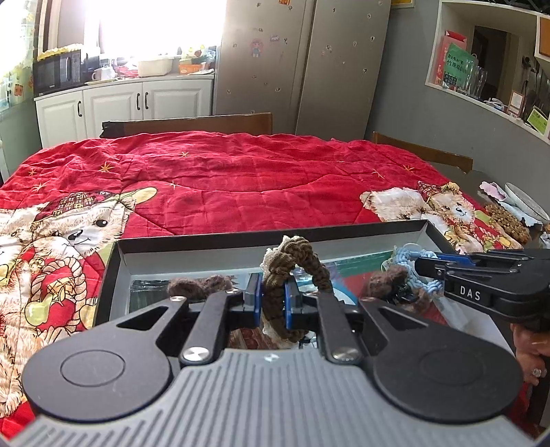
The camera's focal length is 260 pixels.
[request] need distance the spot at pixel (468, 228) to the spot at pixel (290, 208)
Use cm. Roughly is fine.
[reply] about 31 cm
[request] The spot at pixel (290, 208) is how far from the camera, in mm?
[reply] about 314 mm
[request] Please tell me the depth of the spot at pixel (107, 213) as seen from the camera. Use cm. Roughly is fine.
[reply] about 26 cm
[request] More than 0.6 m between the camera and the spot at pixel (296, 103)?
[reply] yes
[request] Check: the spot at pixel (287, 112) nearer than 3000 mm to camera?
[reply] yes
